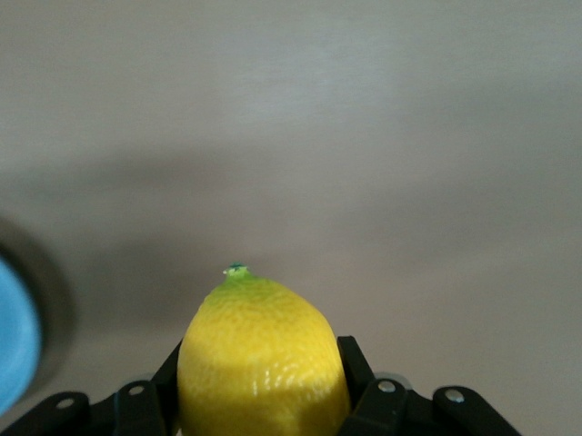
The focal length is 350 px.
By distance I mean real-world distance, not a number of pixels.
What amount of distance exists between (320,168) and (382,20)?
0.123m

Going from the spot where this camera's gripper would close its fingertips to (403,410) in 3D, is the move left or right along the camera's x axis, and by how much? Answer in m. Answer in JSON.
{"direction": "right", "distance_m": 0.042}

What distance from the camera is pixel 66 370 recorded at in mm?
301

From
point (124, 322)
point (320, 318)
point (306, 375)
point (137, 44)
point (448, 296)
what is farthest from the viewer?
point (448, 296)

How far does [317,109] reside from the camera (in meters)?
0.279

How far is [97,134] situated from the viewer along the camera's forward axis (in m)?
0.258

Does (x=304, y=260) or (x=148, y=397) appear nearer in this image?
(x=148, y=397)

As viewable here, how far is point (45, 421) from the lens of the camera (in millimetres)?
95

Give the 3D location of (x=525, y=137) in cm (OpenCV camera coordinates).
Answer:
(20.9, -7.4, 31.5)

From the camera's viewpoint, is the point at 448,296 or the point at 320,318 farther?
the point at 448,296

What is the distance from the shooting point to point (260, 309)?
0.110 metres

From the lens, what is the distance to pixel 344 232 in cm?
30.9

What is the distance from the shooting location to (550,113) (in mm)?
313

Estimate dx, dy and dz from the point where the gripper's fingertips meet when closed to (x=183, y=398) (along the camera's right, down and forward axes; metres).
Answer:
(-0.023, -0.005, -0.058)

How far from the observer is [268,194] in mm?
290

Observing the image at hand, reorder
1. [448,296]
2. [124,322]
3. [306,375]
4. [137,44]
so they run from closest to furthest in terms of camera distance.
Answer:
[306,375] < [137,44] < [124,322] < [448,296]

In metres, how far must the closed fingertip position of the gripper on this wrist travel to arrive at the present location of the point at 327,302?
0.167

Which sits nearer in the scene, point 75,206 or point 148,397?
point 148,397

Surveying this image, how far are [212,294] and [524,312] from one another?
371mm

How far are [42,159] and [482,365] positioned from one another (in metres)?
0.453

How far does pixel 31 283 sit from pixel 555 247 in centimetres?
47.9

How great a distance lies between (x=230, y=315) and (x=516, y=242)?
33.3 centimetres

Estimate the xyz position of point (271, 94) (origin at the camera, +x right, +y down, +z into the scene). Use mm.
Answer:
(-17, -97, 270)

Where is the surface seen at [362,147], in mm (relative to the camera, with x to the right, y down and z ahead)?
(57, -60, 293)

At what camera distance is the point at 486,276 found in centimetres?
34.7

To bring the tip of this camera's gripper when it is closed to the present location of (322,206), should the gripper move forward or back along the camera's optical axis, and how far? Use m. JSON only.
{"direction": "forward", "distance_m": 0.136}

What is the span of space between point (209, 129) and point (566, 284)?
39.0cm
